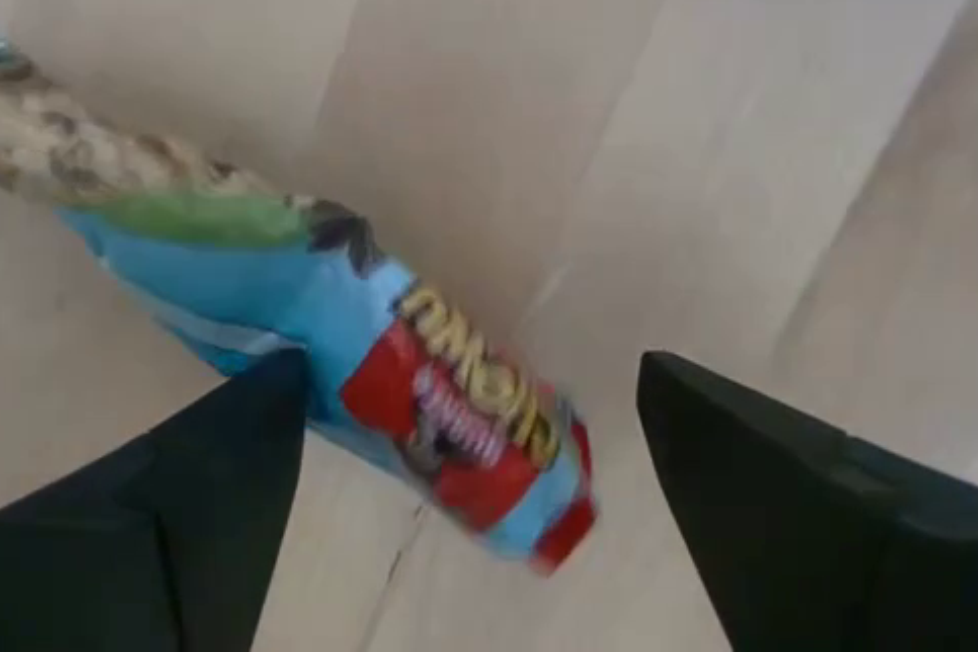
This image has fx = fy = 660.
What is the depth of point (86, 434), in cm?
13.1
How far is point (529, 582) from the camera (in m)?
0.138
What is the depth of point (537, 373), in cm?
12.7
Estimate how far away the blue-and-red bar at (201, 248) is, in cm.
10.2
